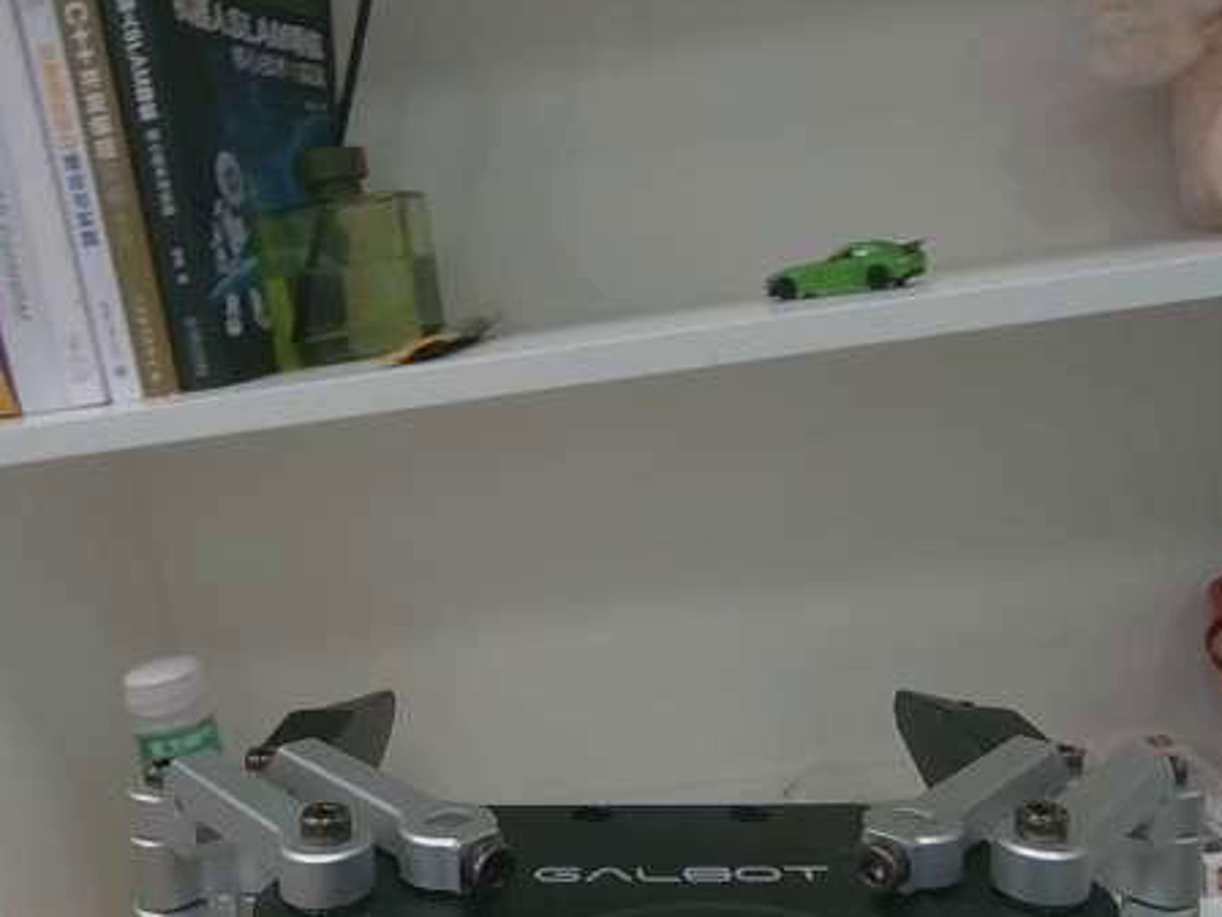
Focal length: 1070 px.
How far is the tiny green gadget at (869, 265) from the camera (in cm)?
53.5
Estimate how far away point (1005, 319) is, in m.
0.465
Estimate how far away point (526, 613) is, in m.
0.759
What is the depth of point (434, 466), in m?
0.743
